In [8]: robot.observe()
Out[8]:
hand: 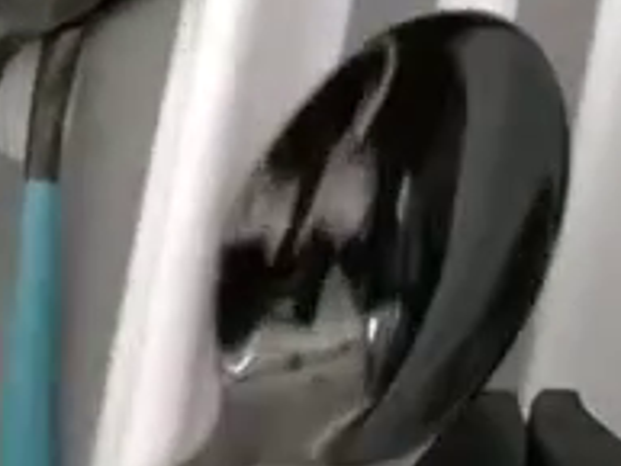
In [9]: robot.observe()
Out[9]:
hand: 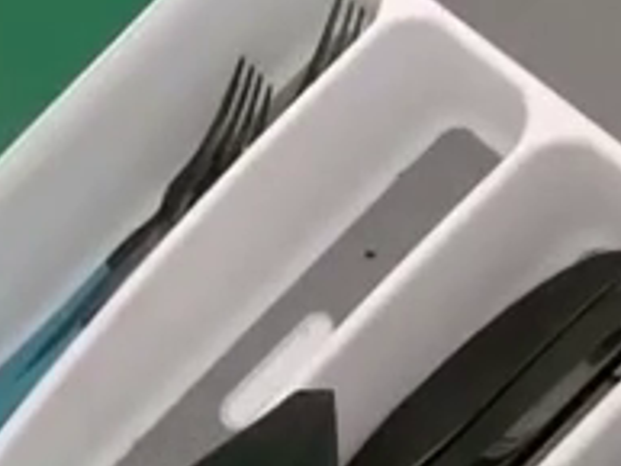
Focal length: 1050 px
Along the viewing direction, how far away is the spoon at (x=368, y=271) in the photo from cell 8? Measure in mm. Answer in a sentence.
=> The estimated depth of the spoon at (x=368, y=271) in the photo from cell 8 from the camera is 115 mm.
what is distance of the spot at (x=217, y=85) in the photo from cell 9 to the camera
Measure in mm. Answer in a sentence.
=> From the lens, the spot at (x=217, y=85) in the photo from cell 9 is about 332 mm away.
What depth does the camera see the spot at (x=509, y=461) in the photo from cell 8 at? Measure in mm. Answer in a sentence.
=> Seen from the camera, the spot at (x=509, y=461) in the photo from cell 8 lies at a depth of 85 mm.
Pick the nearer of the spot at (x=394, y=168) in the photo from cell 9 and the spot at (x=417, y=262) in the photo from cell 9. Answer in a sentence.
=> Of the spot at (x=394, y=168) in the photo from cell 9 and the spot at (x=417, y=262) in the photo from cell 9, nearest the camera position is the spot at (x=417, y=262) in the photo from cell 9.
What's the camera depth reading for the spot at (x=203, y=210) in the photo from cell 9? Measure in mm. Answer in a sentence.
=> The camera's distance to the spot at (x=203, y=210) in the photo from cell 9 comes out to 285 mm.
